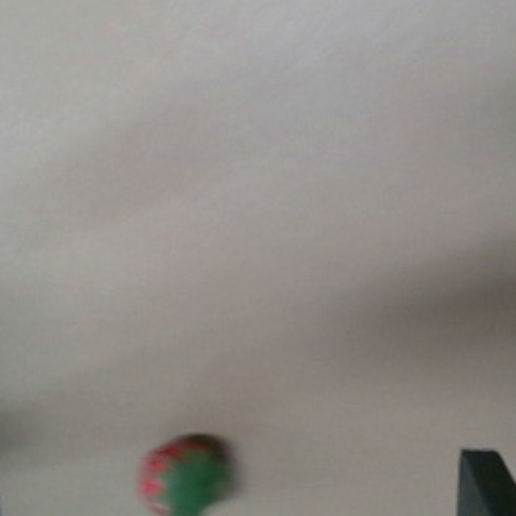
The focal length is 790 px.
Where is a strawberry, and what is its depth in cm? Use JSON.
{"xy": [185, 478], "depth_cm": 30.1}
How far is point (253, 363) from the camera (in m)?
0.293
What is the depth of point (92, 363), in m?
0.318
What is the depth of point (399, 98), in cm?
25.3
